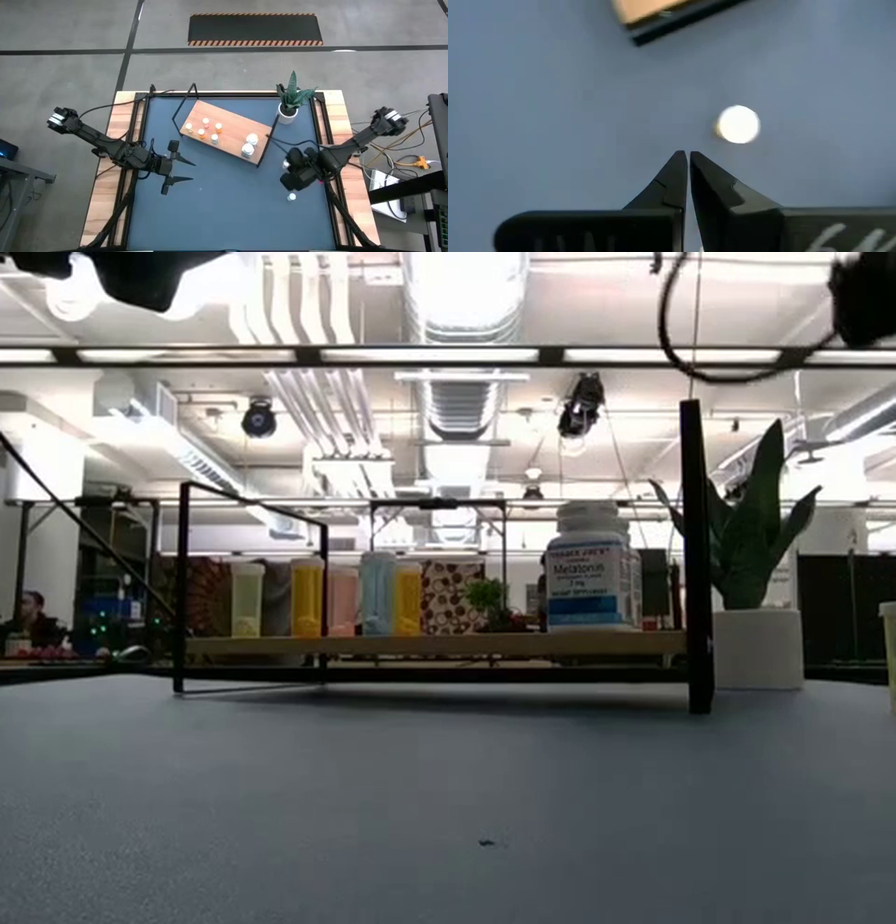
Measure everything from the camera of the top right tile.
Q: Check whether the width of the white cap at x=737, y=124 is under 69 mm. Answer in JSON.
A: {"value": true}
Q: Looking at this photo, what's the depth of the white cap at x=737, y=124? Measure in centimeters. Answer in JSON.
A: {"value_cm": 15.2}
